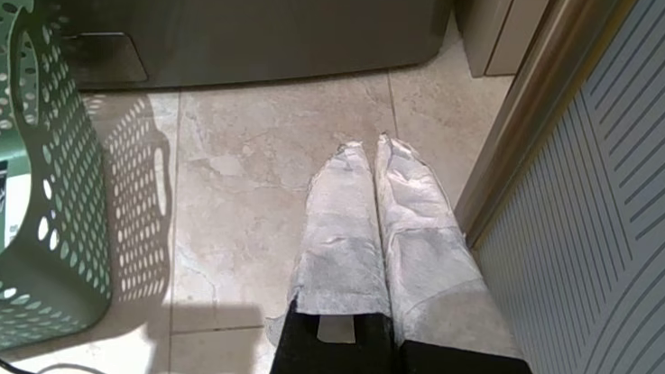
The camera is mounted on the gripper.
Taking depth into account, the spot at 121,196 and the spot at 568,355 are 64.1 cm apart.
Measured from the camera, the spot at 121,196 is 84.2 cm away.
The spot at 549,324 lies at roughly 46.6 cm from the camera.
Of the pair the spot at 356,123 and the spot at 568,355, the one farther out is the spot at 356,123.
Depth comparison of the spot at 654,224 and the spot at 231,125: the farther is the spot at 231,125.
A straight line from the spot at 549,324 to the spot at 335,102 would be 53.4 cm long.
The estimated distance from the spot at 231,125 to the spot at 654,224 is 67.1 cm.
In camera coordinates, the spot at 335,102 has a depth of 91.1 cm.
